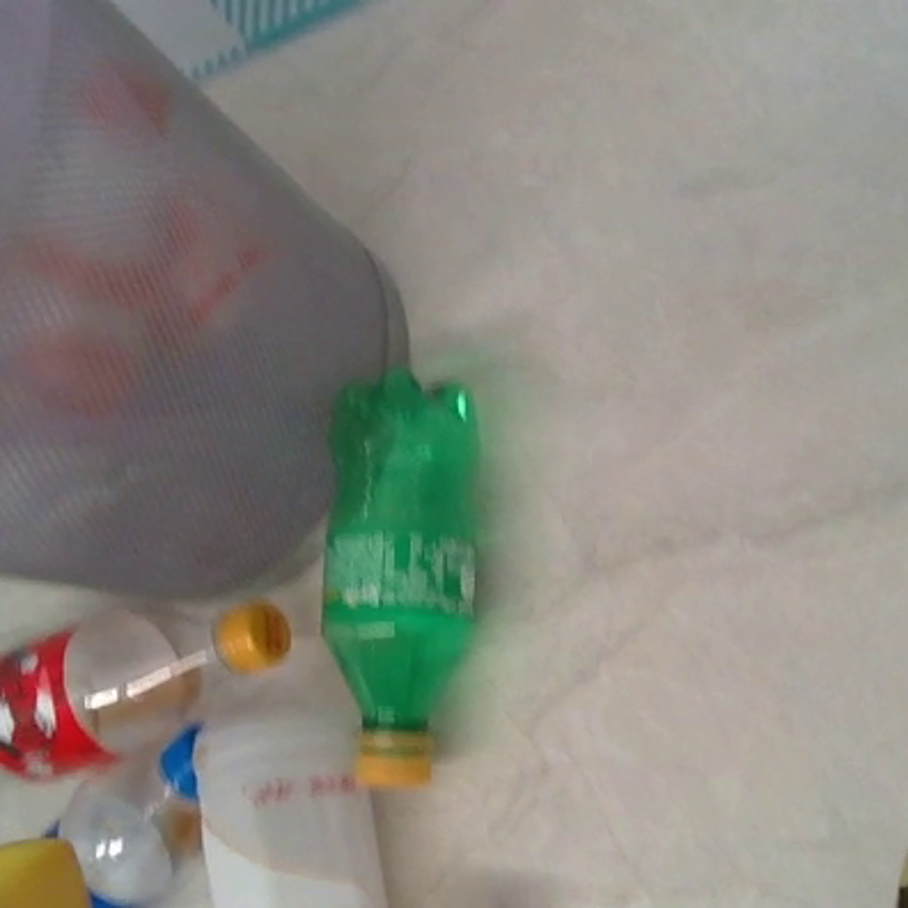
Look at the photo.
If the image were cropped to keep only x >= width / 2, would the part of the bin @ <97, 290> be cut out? yes
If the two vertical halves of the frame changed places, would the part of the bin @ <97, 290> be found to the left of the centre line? no
